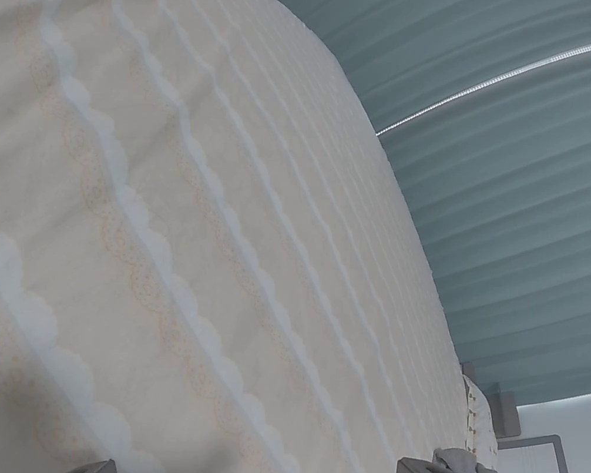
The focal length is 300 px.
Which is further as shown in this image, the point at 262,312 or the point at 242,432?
the point at 262,312

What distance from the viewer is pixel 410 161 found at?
1.495m

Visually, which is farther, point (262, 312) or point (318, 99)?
point (318, 99)

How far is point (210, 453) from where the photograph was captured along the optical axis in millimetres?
130

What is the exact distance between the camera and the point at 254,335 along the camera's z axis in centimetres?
19.7

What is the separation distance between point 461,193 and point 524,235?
1.204 feet

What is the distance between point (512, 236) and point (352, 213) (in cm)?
129.5

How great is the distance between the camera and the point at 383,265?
54.7cm

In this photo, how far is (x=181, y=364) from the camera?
0.142m

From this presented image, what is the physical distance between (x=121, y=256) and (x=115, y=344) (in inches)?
1.77

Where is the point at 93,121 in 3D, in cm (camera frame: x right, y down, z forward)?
(-11.1, -7.2, 15.3)

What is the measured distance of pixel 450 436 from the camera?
0.681 m

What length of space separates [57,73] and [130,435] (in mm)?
203

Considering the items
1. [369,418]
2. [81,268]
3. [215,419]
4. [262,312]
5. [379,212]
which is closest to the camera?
[81,268]

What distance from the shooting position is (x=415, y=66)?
1.385 m

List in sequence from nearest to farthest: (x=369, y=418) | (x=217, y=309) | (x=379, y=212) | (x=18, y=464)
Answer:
1. (x=18, y=464)
2. (x=217, y=309)
3. (x=369, y=418)
4. (x=379, y=212)

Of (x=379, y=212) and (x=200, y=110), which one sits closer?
(x=200, y=110)

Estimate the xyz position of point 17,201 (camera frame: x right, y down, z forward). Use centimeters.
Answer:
(-11.8, -2.3, 10.3)

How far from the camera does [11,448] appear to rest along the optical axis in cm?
6.1

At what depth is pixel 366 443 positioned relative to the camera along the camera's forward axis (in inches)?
10.87

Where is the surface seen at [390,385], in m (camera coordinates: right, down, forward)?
(0.139, 0.202, 0.387)

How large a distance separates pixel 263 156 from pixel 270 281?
0.135m

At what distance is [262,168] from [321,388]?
20.9cm
